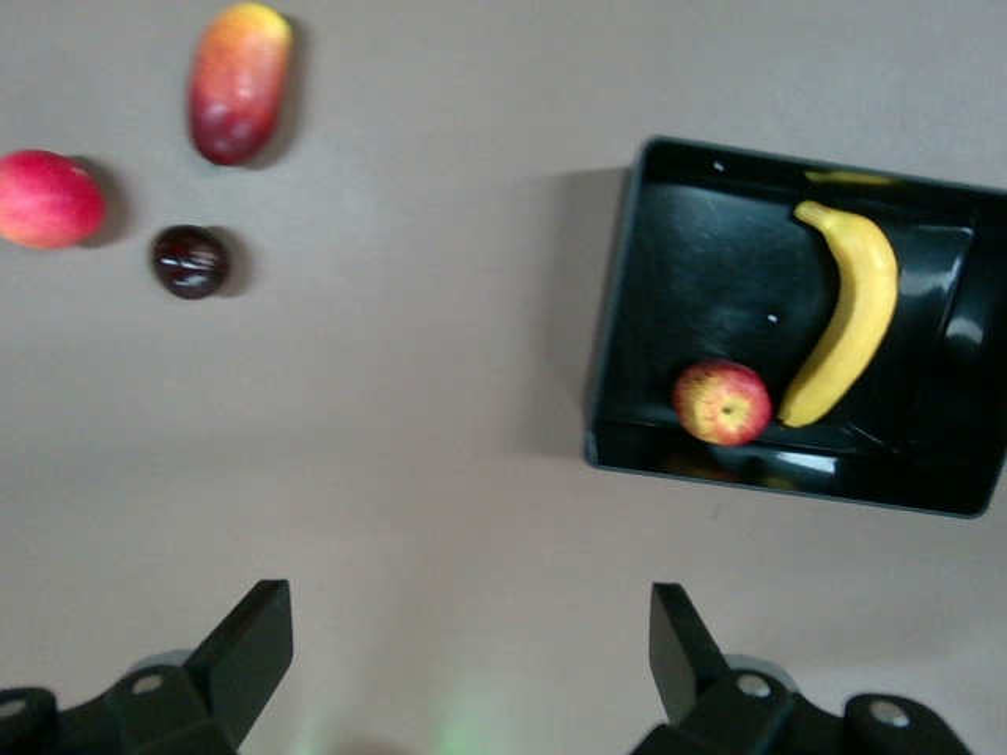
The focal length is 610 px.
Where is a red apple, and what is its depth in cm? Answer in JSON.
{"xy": [51, 200], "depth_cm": 46.5}
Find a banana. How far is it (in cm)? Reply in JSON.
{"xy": [861, 250], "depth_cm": 48.3}
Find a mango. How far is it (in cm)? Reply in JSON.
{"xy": [243, 54], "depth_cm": 43.9}
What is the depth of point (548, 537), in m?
0.595
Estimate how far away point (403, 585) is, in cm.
61.2
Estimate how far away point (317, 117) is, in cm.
49.8
